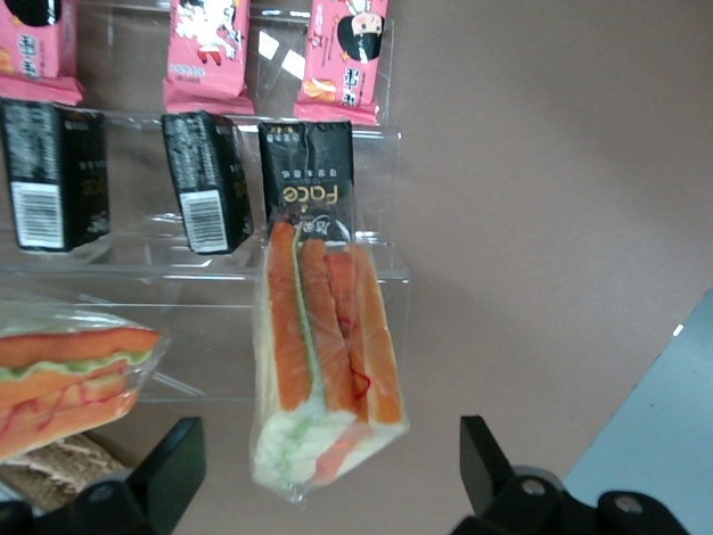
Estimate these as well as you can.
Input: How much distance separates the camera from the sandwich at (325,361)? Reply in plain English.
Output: The z-distance from the camera to the sandwich at (325,361) is 15.2 cm.
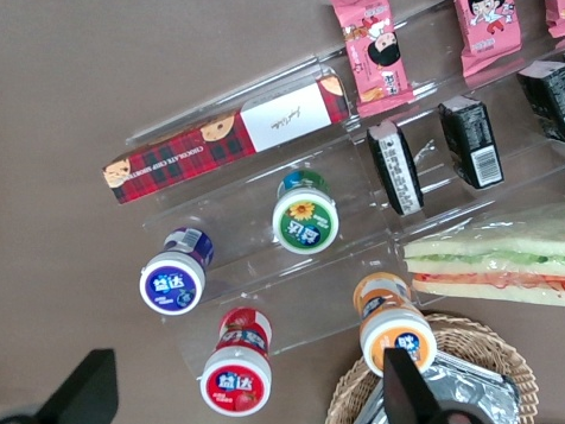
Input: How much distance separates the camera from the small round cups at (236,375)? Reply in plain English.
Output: The z-distance from the camera to the small round cups at (236,375) is 35.6 cm.
